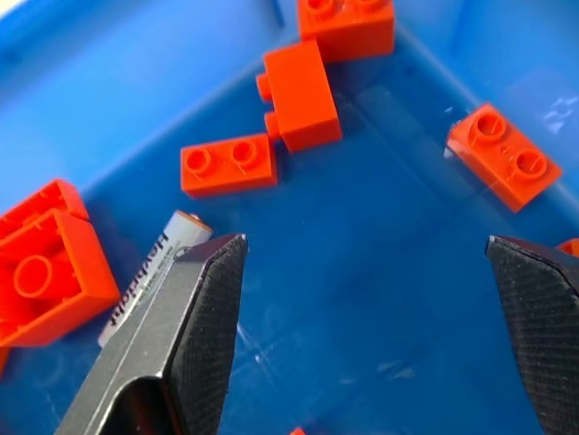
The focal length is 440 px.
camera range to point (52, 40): 12.0 centimetres
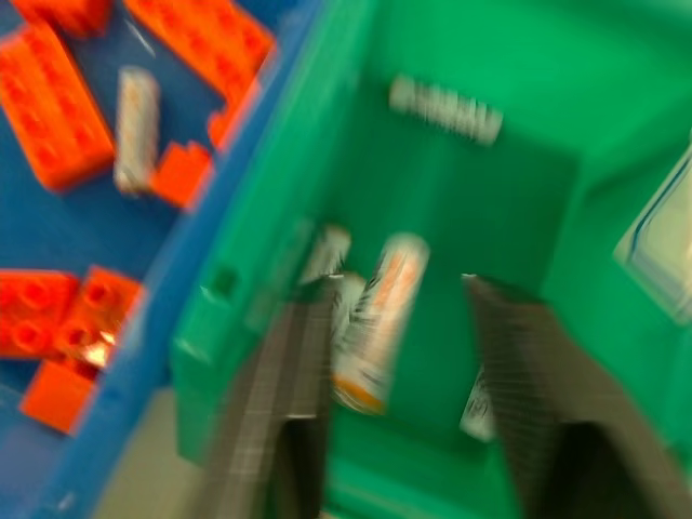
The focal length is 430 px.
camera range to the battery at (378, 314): 18.5 centimetres
